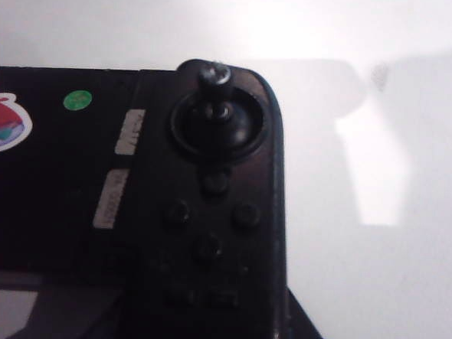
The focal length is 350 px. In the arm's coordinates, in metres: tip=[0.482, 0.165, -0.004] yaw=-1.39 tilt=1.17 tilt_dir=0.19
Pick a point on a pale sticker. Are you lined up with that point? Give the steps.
Pale sticker: pixel (107, 209)
Spot straight below the gripper: (207, 289)
Error right in the picture ≈ -0.030 m
Error up in the picture ≈ 0.020 m
Picture right, in the arm's axes = (cos(yaw), sin(yaw)) = (cos(-1.39), sin(-1.39)) = (0.180, -0.984)
Picture up, in the arm's axes = (-sin(yaw), cos(yaw)) = (0.984, 0.180)
Move = error right × picture right + error up × picture up = -0.030 × (0.180, -0.984) + 0.020 × (0.984, 0.180) = (0.014, 0.033) m
Target = tip + move = (0.482, 0.165) + (0.014, 0.033) = (0.496, 0.198) m
Length of the move = √(0.014² + 0.033²) = 0.036 m
Lined up (within 0.02 m)? 0.036 ≥ 0.02, so no
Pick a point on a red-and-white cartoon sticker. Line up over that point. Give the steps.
Red-and-white cartoon sticker: pixel (10, 118)
Spot straight below the gripper: (207, 289)
Error right in the picture ≈ -0.072 m
Error up in the picture ≈ 0.055 m
Picture right, in the arm's axes = (cos(yaw), sin(yaw)) = (cos(-1.39), sin(-1.39)) = (0.180, -0.984)
Picture up, in the arm's axes = (-sin(yaw), cos(yaw)) = (0.984, 0.180)
Move = error right × picture right + error up × picture up = -0.072 × (0.180, -0.984) + 0.055 × (0.984, 0.180) = (0.041, 0.081) m
Target = tip + move = (0.482, 0.165) + (0.041, 0.081) = (0.523, 0.246) m
Length of the move = √(0.041² + 0.081²) = 0.091 m
Lined up to begin with (within 0.02 m)? 0.091 ≥ 0.02, so no
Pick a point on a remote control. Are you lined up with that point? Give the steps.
Remote control: pixel (138, 180)
Spot straight below the gripper: (207, 289)
Error right in the picture ≈ -0.020 m
Error up in the picture ≈ 0.025 m
Picture right, in the arm's axes = (cos(yaw), sin(yaw)) = (cos(-1.39), sin(-1.39)) = (0.180, -0.984)
Picture up, in the arm's axes = (-sin(yaw), cos(yaw)) = (0.984, 0.180)
Move = error right × picture right + error up × picture up = -0.020 × (0.180, -0.984) + 0.025 × (0.984, 0.180) = (0.021, 0.024) m
Target = tip + move = (0.482, 0.165) + (0.021, 0.024) = (0.503, 0.189) m
Length of the move = √(0.021² + 0.024²) = 0.032 m
Lined up (within 0.02 m)? 0.032 ≥ 0.02, so no
